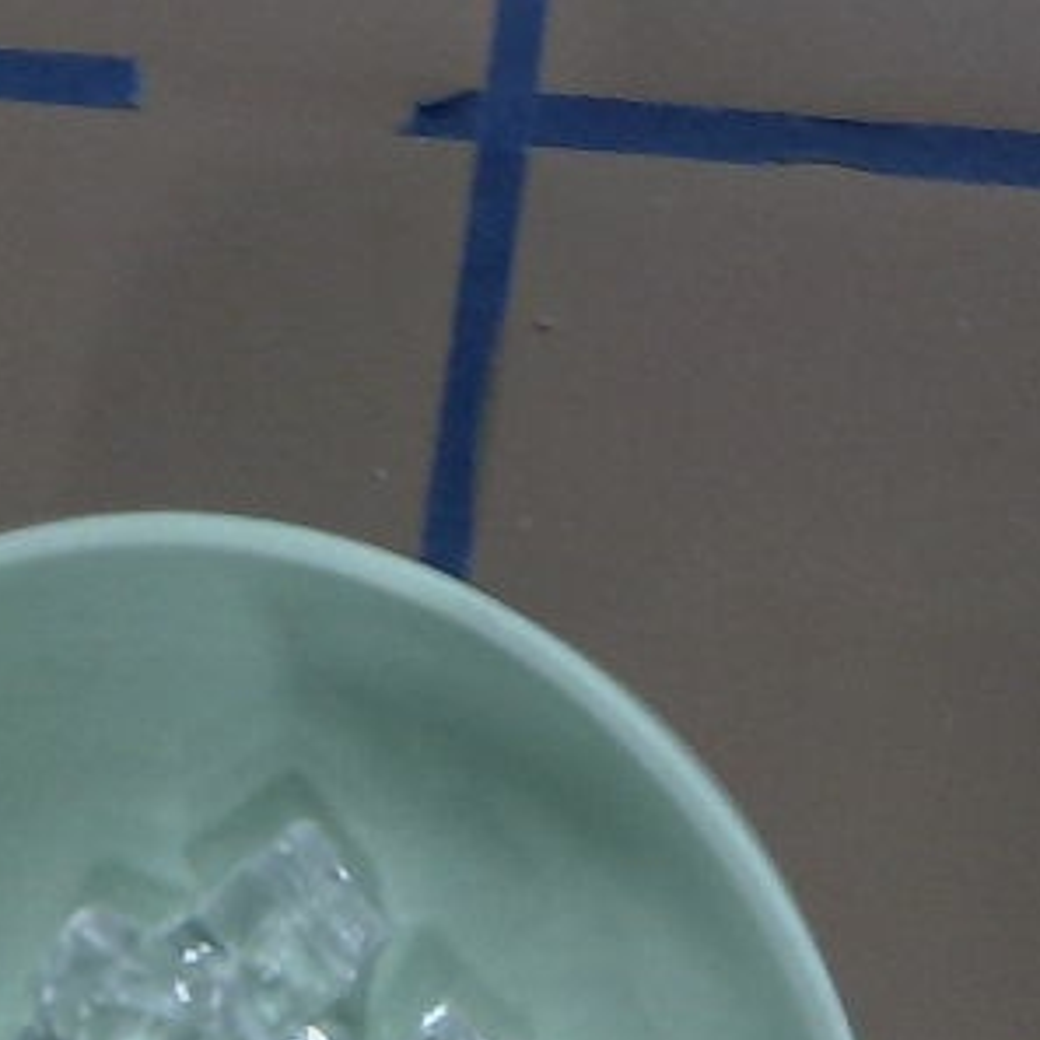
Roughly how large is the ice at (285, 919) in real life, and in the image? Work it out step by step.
True size ~ 2.1 cm
Edges: (242, 862), (345, 1000)
Size in the image = sqrt((345 - 242)**2 + (1000 - 862)**2) = 172 px
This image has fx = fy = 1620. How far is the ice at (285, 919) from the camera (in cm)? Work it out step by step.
Depth = focal length * true size / size in the image = 1620 * 2.1 / 172 = 19.8 cm
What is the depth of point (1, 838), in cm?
19.6
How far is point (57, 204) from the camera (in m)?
0.30
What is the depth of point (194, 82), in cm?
30.1
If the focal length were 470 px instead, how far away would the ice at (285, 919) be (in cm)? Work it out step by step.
Depth = focal length * true size / size in the image = 470 * 2.1 / 172 = 5.7 cm
